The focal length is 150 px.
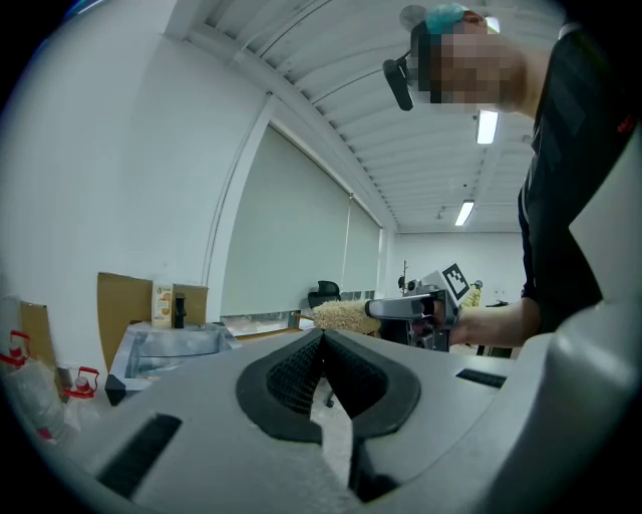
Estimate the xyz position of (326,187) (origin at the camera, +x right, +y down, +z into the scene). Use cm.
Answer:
(7.4, -100.7, 214.0)

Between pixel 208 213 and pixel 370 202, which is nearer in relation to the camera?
pixel 208 213

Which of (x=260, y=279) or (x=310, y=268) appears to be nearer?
(x=260, y=279)

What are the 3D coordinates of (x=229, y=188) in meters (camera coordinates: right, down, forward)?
(-0.596, -0.430, 0.842)

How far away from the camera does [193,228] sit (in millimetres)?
701

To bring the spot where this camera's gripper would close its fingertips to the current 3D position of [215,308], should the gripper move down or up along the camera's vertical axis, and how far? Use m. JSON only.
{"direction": "down", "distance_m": 0.267}

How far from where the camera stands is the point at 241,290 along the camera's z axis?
3.651 ft

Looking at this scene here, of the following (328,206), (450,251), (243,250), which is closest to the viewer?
(243,250)

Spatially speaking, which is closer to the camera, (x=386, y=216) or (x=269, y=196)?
(x=269, y=196)

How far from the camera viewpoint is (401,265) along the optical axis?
13.473 ft

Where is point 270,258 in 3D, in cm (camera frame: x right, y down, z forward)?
(-47.1, 3.5, 134.8)

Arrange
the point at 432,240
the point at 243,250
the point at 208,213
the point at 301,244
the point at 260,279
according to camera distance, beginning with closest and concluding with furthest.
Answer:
1. the point at 208,213
2. the point at 243,250
3. the point at 260,279
4. the point at 301,244
5. the point at 432,240

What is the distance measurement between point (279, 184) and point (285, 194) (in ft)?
0.399

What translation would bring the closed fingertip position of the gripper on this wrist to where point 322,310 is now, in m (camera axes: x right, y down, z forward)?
(-0.007, 0.026, 0.096)

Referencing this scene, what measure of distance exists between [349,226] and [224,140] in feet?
7.320

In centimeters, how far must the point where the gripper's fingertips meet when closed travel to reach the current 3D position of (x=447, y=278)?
21.8

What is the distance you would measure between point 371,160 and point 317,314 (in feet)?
9.233

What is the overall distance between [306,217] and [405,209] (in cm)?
312.8

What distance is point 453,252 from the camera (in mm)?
3480

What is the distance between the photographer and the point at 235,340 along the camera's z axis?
1.945ft

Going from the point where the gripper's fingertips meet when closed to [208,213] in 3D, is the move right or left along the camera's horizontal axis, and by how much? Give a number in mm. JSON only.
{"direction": "left", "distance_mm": 689}

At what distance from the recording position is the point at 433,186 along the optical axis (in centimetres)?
245.7

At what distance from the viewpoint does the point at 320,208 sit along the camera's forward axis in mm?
1999

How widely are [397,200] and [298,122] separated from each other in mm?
2862

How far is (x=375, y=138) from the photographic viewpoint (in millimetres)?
1789

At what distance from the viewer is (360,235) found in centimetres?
305.3

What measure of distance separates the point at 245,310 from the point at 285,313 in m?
0.591
